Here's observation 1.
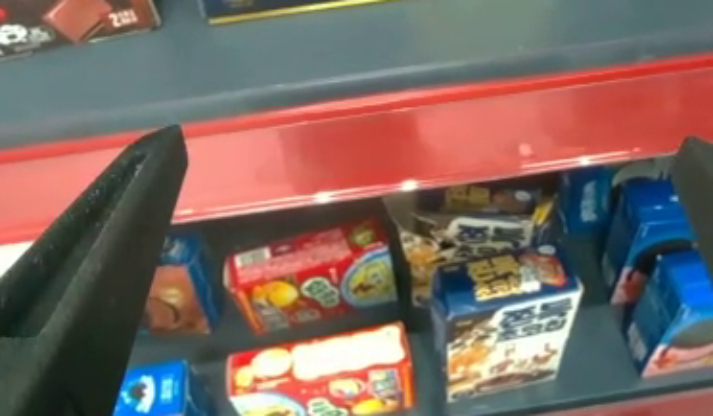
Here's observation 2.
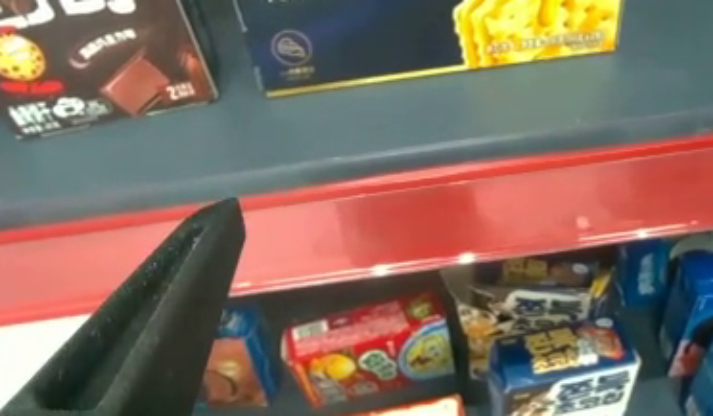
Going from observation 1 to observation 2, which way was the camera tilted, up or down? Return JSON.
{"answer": "up"}

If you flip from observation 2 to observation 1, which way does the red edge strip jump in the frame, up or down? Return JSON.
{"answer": "up"}

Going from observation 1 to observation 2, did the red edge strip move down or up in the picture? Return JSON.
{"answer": "down"}

